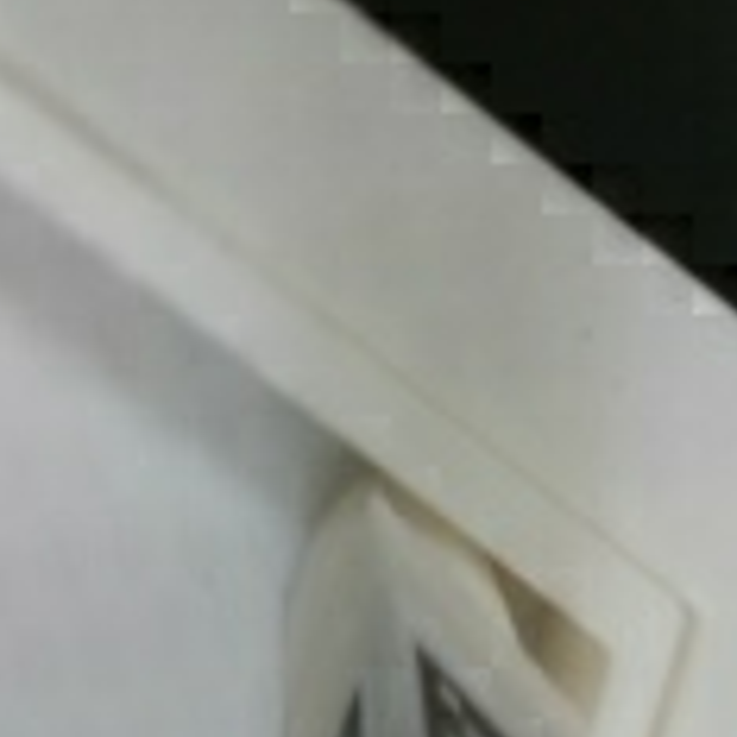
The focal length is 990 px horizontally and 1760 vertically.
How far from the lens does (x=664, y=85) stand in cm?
14.4

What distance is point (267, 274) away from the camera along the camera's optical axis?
0.381 feet

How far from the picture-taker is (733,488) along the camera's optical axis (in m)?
0.121

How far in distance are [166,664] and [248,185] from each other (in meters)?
0.052

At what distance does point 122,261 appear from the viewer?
0.115 meters

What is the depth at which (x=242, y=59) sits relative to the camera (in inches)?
4.46

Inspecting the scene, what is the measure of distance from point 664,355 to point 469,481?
0.025 meters

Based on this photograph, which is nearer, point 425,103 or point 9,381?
point 425,103

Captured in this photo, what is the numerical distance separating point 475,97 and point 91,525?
66 mm

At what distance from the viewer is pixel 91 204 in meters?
0.114

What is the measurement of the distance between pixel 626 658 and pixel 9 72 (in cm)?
8.3

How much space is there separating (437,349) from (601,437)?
0.81 inches

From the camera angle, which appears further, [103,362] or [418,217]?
[103,362]

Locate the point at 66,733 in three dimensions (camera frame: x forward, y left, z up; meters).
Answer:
(0.148, 0.045, -0.031)

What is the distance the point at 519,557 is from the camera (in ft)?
0.397

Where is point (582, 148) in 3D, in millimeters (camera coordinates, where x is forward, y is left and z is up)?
(144, -31, 18)

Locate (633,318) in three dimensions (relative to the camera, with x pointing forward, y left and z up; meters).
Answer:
(0.118, -0.031, 0.003)

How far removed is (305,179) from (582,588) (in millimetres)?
44

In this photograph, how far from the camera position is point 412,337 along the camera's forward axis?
0.386 ft

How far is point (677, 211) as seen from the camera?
14.6 centimetres

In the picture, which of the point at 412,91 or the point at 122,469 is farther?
the point at 122,469
